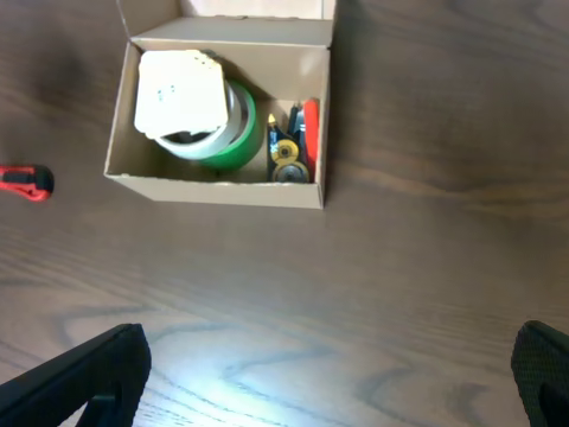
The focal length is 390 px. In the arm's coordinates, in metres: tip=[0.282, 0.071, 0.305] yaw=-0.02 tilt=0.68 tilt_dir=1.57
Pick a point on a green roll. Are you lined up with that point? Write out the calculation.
Green roll: at (232, 158)
Where the gripper would land, going straight down: (333, 319)
Offset right in the image ≈ -0.107 m
Offset up in the image ≈ 0.164 m
Image right, in the arm's axes = (cos(yaw), sin(yaw)) = (cos(-0.02), sin(-0.02)) = (1.000, -0.020)
Image up, in the arm's axes = (-sin(yaw), cos(yaw)) = (0.020, 1.000)
Move = offset right × image right + offset up × image up = -0.107 × (1.000, -0.020) + 0.164 × (0.020, 1.000) = (-0.104, 0.166) m
Target = tip + move = (0.282, 0.071) + (-0.104, 0.166) = (0.178, 0.237) m
Distance to move = √((-0.104)² + 0.166²) = 0.196 m
Lined up (within 0.02 m)? 0.196 ≥ 0.02, so no
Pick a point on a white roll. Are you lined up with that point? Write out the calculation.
White roll: at (196, 150)
Where the gripper would land, going straight down: (333, 319)
Offset right in the image ≈ -0.131 m
Offset up in the image ≈ 0.155 m
Image right, in the arm's axes = (cos(yaw), sin(yaw)) = (cos(-0.02), sin(-0.02)) = (1.000, -0.020)
Image up, in the arm's axes = (-sin(yaw), cos(yaw)) = (0.020, 1.000)
Move = offset right × image right + offset up × image up = -0.131 × (1.000, -0.020) + 0.155 × (0.020, 1.000) = (-0.128, 0.158) m
Target = tip + move = (0.282, 0.071) + (-0.128, 0.158) = (0.154, 0.229) m
Distance to move = √((-0.128)² + 0.158²) = 0.203 m
Lined up (within 0.02 m)? 0.203 ≥ 0.02, so no
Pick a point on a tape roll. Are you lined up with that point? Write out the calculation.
Tape roll: at (286, 154)
Where the gripper would land, going straight down: (333, 319)
Offset right in the image ≈ -0.050 m
Offset up in the image ≈ 0.168 m
Image right, in the arm's axes = (cos(yaw), sin(yaw)) = (cos(-0.02), sin(-0.02)) = (1.000, -0.020)
Image up, in the arm's axes = (-sin(yaw), cos(yaw)) = (0.020, 1.000)
Move = offset right × image right + offset up × image up = -0.050 × (1.000, -0.020) + 0.168 × (0.020, 1.000) = (-0.047, 0.169) m
Target = tip + move = (0.282, 0.071) + (-0.047, 0.169) = (0.235, 0.240) m
Distance to move = √((-0.047)² + 0.169²) = 0.175 m
Lined up (within 0.02 m)? 0.175 ≥ 0.02, so no
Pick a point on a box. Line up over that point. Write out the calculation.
Box: at (267, 36)
Where the gripper would land, going straight down: (333, 319)
Offset right in the image ≈ -0.069 m
Offset up in the image ≈ 0.277 m
Image right, in the arm's axes = (cos(yaw), sin(yaw)) = (cos(-0.02), sin(-0.02)) = (1.000, -0.020)
Image up, in the arm's axes = (-sin(yaw), cos(yaw)) = (0.020, 1.000)
Move = offset right × image right + offset up × image up = -0.069 × (1.000, -0.020) + 0.277 × (0.020, 1.000) = (-0.063, 0.278) m
Target = tip + move = (0.282, 0.071) + (-0.063, 0.278) = (0.219, 0.349) m
Distance to move = √((-0.063)² + 0.278²) = 0.285 m
Lined up already (within 0.02 m)? 0.285 ≥ 0.02, so no
